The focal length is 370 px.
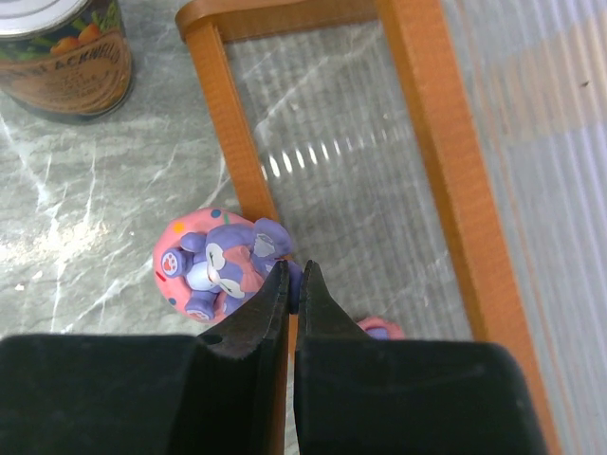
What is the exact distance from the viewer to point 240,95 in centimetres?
25.9

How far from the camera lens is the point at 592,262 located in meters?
0.377

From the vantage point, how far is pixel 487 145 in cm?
33.3

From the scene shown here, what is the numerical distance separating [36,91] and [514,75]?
0.327 metres

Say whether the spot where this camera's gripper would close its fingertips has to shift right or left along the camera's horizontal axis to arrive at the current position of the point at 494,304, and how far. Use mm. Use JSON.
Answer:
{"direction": "right", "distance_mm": 69}

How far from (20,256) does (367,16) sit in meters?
0.283

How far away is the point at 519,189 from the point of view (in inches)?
13.56

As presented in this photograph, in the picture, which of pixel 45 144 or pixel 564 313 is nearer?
pixel 45 144

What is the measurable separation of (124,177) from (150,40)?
0.300 ft

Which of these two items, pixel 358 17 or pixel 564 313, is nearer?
pixel 358 17

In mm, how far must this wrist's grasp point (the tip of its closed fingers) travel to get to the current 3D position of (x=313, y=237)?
126

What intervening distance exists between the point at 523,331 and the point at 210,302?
0.134 metres

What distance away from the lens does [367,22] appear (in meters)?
0.289

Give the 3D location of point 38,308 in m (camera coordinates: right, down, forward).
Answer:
(-0.160, 0.049, 0.216)

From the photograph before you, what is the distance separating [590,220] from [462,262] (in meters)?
0.343

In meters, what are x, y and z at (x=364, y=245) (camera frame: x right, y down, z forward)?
(0.041, 0.015, 0.288)

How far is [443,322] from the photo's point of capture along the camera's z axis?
0.311 meters

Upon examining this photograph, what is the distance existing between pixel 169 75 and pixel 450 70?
0.624 ft

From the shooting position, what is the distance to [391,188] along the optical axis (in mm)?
297

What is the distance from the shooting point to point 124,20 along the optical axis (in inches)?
9.26

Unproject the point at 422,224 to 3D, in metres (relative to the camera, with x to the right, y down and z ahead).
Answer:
(0.092, -0.001, 0.305)

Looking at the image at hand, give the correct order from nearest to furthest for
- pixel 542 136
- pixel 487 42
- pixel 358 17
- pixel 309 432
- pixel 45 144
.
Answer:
pixel 309 432 < pixel 45 144 < pixel 358 17 < pixel 542 136 < pixel 487 42

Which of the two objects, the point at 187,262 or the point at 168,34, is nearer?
the point at 187,262

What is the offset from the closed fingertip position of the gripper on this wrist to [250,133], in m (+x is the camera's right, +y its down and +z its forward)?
(-0.033, -0.077, 0.086)

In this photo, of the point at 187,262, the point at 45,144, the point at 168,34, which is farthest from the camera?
the point at 168,34

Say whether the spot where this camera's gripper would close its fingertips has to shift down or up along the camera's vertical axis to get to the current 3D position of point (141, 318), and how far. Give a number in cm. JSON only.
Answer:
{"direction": "down", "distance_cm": 4.0}

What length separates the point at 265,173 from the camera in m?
0.263
